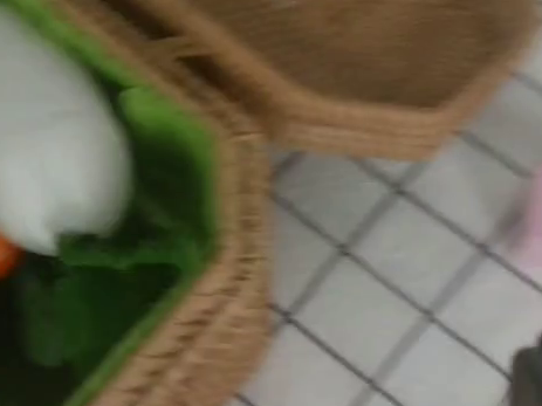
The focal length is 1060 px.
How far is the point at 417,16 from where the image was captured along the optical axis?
481mm

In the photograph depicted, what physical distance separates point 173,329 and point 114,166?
0.082m

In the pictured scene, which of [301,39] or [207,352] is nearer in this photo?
[207,352]

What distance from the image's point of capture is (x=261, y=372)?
45.9cm

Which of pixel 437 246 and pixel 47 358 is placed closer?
pixel 47 358

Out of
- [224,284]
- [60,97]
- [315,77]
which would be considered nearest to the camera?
[224,284]

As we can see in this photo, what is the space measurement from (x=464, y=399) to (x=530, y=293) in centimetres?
5.6

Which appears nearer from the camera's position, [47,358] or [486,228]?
[47,358]

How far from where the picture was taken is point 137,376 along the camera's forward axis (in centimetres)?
32.7

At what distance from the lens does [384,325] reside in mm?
467

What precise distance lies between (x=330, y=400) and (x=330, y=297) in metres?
0.045

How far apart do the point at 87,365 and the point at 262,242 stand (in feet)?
0.314

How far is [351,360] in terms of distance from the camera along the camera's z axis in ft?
1.517

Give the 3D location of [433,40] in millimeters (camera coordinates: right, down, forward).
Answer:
(72, -72, 473)

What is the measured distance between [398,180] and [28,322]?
0.601ft

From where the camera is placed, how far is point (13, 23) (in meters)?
0.405

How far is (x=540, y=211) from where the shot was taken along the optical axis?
0.457m

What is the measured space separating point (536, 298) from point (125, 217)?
0.185 meters

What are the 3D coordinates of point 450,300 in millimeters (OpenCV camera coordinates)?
(78, 42, 471)

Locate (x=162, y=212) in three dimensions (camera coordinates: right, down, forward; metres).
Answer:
(-0.043, 0.004, 0.420)

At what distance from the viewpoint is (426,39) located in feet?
1.558

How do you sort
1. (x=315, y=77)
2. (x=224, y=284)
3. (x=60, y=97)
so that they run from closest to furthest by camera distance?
1. (x=224, y=284)
2. (x=60, y=97)
3. (x=315, y=77)

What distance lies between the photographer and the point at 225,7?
0.476 meters
